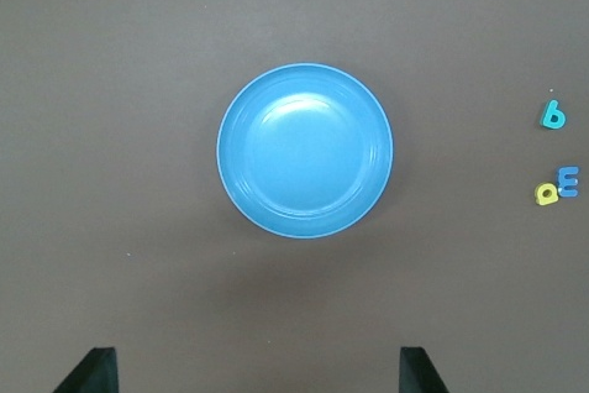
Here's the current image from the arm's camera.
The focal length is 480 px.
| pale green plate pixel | No pale green plate in this image. |
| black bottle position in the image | No black bottle in this image. |
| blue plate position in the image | (305, 151) |
